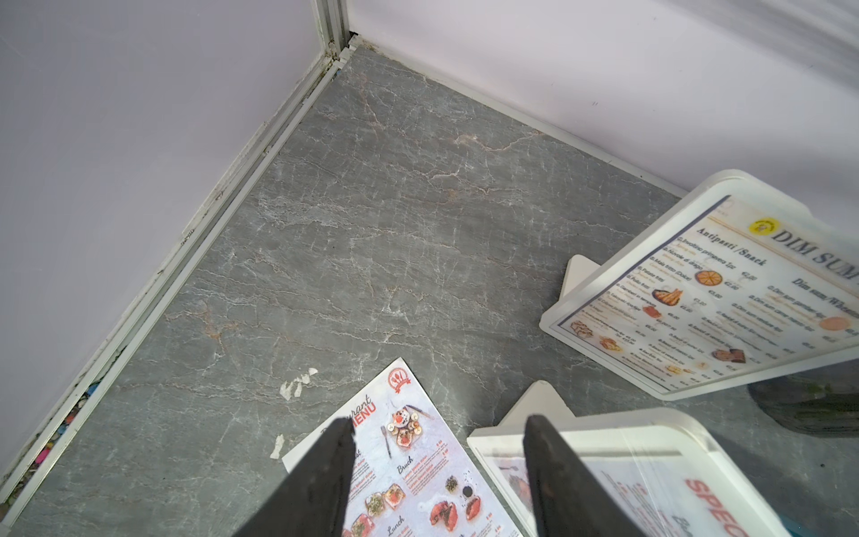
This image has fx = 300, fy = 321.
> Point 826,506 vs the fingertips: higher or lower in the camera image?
In the camera image, point 826,506 appears lower than the fingertips.
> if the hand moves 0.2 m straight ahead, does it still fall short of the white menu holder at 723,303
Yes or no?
No
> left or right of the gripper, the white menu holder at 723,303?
Easy: right.
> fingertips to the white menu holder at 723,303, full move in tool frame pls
You'd move 0.228 m to the right, 0.044 m down and 0.136 m forward.
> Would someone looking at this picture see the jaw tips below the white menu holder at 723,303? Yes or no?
Yes.
